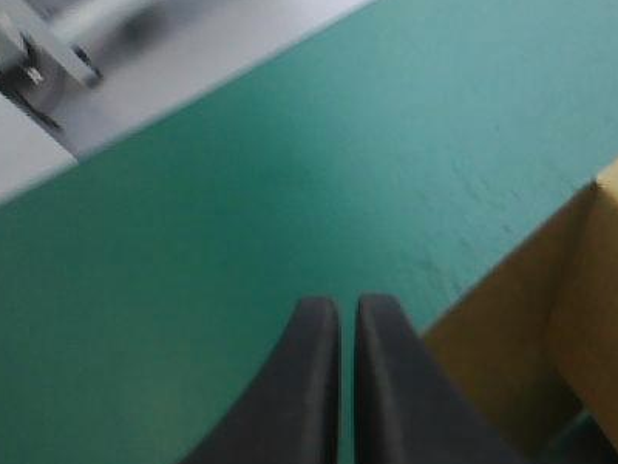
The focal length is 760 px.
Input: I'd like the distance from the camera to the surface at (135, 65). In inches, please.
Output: About 62.7 inches.
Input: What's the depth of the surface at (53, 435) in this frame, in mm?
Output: About 511 millimeters.
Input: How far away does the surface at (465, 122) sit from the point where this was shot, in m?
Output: About 0.514 meters.
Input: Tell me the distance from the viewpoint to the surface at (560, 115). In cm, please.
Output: About 48.9 centimeters.
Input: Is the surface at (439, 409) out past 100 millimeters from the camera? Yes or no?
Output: No.
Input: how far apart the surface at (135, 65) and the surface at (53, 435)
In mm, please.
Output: About 1199 millimeters.
